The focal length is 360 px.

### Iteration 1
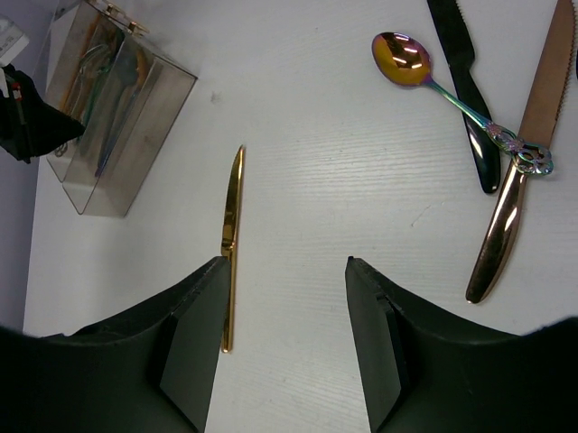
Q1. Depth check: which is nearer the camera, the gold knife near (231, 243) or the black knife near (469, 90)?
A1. the black knife


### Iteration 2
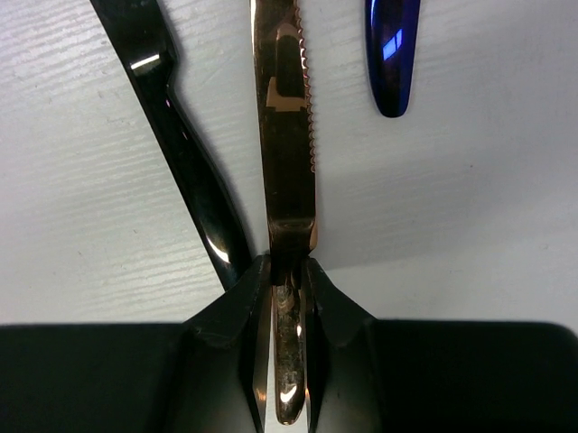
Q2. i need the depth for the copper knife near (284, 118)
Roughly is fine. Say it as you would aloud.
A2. twelve centimetres

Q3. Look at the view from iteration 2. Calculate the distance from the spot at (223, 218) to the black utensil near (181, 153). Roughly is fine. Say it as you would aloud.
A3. three centimetres

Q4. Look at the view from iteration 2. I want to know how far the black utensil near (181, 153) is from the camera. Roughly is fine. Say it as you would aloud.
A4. thirteen centimetres

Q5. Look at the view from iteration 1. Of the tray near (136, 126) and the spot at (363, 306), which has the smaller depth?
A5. the spot at (363, 306)

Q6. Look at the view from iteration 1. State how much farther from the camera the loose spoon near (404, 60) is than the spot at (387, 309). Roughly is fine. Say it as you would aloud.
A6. nineteen centimetres

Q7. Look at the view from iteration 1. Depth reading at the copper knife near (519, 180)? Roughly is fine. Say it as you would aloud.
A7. twenty-three centimetres

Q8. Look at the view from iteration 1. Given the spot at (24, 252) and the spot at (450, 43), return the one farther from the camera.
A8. the spot at (24, 252)

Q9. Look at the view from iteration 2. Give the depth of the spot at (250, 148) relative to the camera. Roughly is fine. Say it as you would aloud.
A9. thirteen centimetres

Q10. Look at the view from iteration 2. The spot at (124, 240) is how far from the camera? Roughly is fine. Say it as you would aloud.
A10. fifteen centimetres

